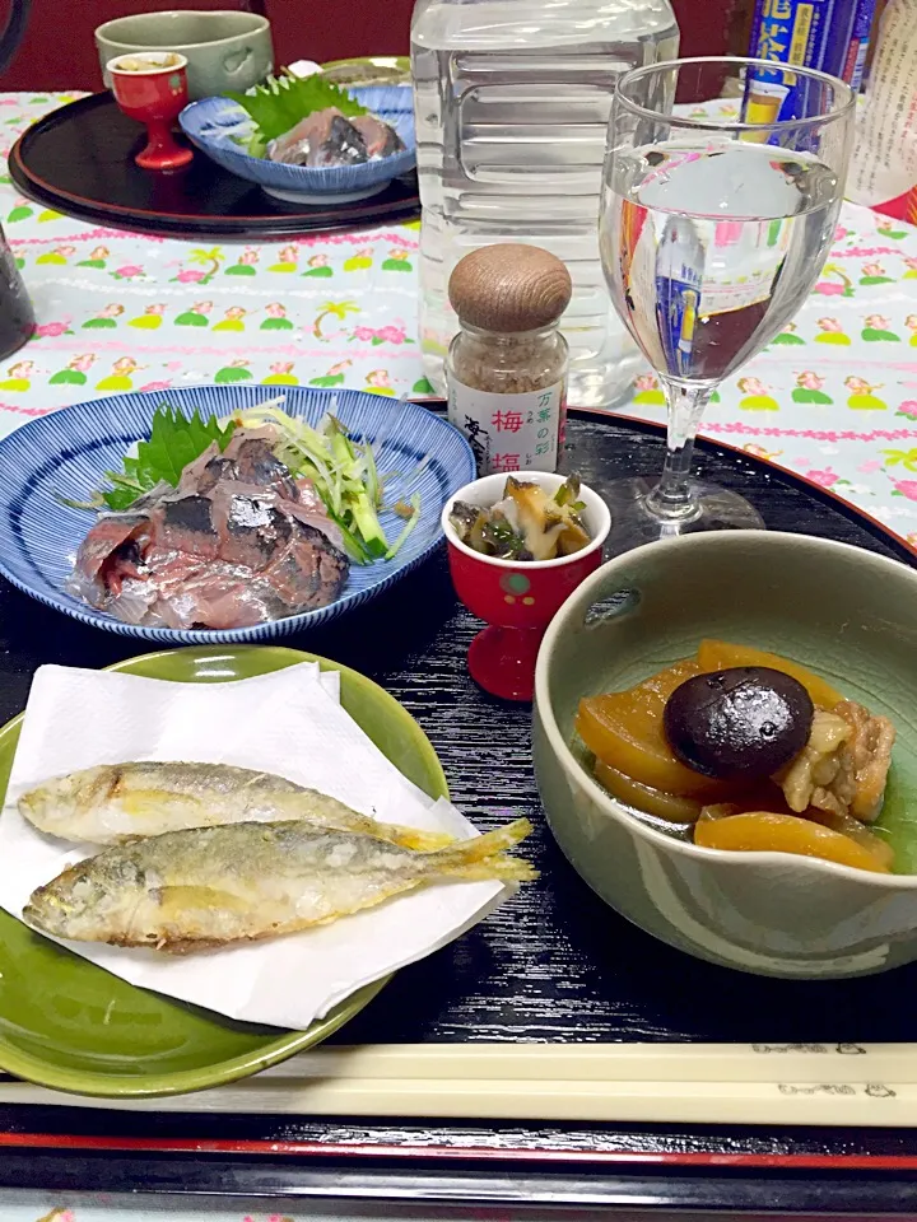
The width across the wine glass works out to 7.5 centimetres.
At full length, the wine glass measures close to 16.2 centimetres.
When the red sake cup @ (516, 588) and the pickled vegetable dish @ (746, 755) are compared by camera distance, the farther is the red sake cup.
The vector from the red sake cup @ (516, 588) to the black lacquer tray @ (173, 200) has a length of 43.2 centimetres.
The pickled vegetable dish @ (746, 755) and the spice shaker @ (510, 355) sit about 18.8 centimetres from each other.
